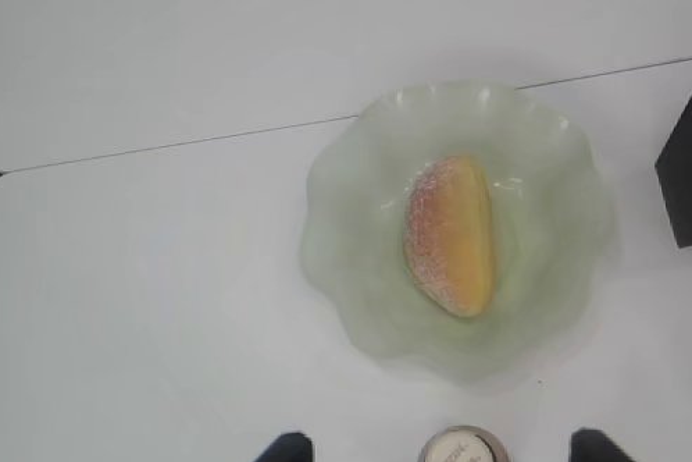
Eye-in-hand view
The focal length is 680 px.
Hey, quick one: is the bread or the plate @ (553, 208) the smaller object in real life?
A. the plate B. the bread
B.
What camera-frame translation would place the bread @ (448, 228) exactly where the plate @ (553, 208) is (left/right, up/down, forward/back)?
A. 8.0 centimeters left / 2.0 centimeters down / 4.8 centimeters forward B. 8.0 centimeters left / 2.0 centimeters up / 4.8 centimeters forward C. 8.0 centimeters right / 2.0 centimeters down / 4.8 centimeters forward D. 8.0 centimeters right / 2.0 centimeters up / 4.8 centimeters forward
D.
